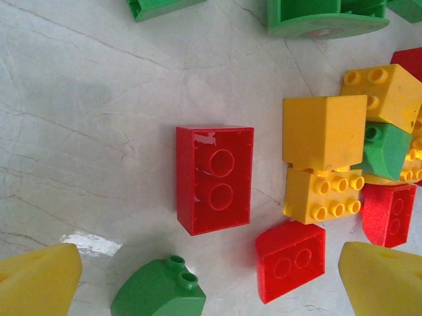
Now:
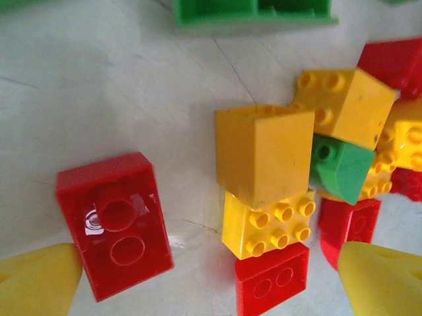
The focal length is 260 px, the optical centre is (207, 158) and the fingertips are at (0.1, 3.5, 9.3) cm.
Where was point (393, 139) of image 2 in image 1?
out of view
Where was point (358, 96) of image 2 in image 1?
[398, 86]
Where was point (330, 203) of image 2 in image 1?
[370, 186]
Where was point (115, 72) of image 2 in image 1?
[218, 62]
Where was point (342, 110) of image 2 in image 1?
[386, 97]
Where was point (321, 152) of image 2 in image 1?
[368, 133]
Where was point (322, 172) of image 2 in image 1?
[368, 151]
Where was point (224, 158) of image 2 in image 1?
[292, 136]
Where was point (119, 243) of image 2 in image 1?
[216, 189]
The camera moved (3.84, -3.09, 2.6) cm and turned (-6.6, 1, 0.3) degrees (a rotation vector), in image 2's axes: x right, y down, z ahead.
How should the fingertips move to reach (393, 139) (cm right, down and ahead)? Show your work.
Same point in image 1: out of view, so can't triangulate
Depth by eye ≈ 14.8 cm
Right of the camera ≈ 10.8 cm
Down from the camera ≈ -1.1 cm
Offset = (right, down, depth) − fingertips = (10.8, -1.1, 14.8) − (0.1, 3.5, 9.3) = (10.7, -4.6, 5.5) cm
Would closing now pinch that exact spot? no
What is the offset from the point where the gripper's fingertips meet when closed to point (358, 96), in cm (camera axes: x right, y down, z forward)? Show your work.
Same point in image 1: (398, 86)
Lens distortion: small
Without the rotation = (398, 86) rotated by (6.6, -1, -0.3) degrees = (398, 53)
Shift in y = 53 − 96 = -43 px
Pixels from centre = 53 − 158 = -105 px
Depth = (focal length × move down − pixels from centre × move ahead) ÷ shift = (260 × (-3.09) − (-105) × 2.6) ÷ (-43) = (-803.4 − (-273)) ÷ (-43) = -530.4 ÷ (-43) = 12.3 cm
Right of the camera = (x − centre x) × depth ÷ focal length = (358 − 207) × 12.3 ÷ 260 = 7.1 cm
Down from the camera = (y − centre y) × depth ÷ focal length = (96 − 158) × 12.3 ÷ 260 = -2.9 cm
Offset = (right, down, depth) − fingertips = (7.1, -2.9, 12.3) − (0.1, 3.5, 9.3) = (7.0, -6.4, 3.0) cm
Would closing now pinch that exact spot? no
